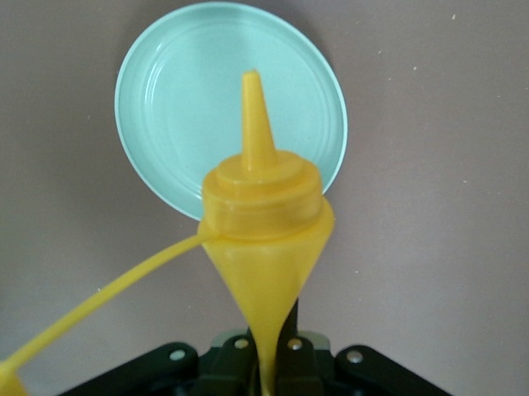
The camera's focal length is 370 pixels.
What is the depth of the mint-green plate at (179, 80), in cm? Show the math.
Physical span ≈ 19.3 cm
Edge pixels: (117, 129), (336, 80)
Span in pixels = √((336 − 117)² + (129 − 80)²) = 224 px
Depth = focal length × physical span ÷ span in pixels = 370 × 19.3 ÷ 224 = 31.9 cm
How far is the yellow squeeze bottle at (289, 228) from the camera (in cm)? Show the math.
Physical span ≈ 4.2 cm
Edge pixels: (211, 258), (332, 213)
Span in pixels = √((332 − 211)² + (258 − 213)²) = 129 px
Depth = focal length × physical span ÷ span in pixels = 370 × 4.2 ÷ 129 = 12.0 cm
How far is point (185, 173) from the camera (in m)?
0.35
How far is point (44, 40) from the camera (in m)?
0.31
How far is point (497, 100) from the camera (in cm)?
31.2
